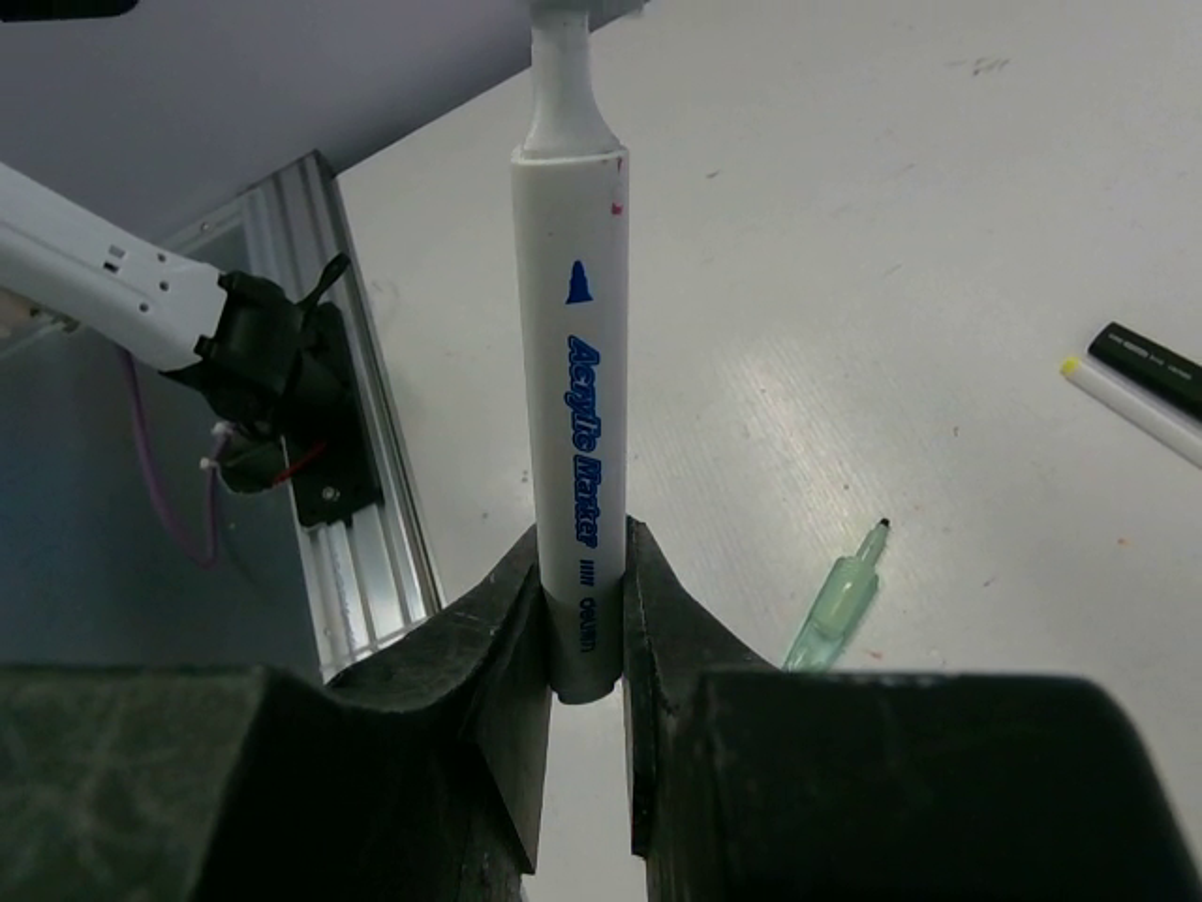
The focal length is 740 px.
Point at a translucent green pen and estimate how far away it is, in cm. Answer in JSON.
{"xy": [853, 581], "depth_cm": 43.5}
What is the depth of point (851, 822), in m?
0.03
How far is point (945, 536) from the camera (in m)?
0.44
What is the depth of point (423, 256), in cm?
65.0
